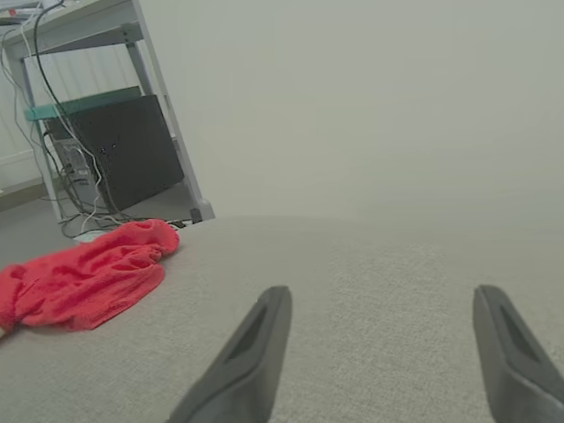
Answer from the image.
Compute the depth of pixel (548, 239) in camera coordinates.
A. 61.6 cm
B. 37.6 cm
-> B
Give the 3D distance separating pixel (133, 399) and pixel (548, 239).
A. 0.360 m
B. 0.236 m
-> A
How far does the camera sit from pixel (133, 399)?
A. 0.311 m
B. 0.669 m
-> A
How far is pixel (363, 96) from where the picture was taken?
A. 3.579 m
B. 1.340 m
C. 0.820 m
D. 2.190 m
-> C
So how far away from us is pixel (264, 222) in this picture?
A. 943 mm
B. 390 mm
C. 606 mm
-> C
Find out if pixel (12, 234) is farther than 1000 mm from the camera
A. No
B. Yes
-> B
